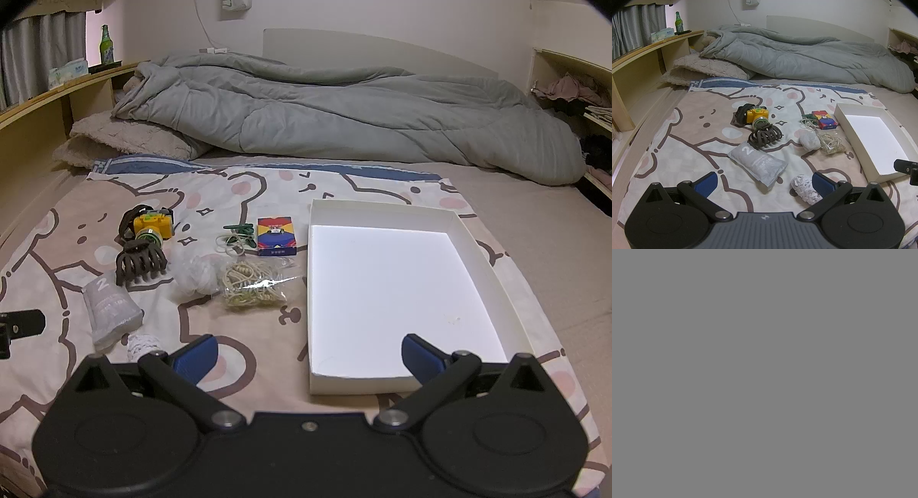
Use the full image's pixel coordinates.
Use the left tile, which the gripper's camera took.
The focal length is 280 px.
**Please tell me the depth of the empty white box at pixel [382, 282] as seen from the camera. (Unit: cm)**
Somewhere near 39.9 cm.

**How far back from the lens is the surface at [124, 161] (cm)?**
61.1 cm.

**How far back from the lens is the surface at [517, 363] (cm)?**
It's roughly 6.7 cm from the lens.

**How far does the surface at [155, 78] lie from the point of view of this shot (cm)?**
58.9 cm or so.

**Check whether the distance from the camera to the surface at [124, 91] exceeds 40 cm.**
Yes

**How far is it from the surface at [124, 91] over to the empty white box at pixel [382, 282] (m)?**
approx 0.933 m

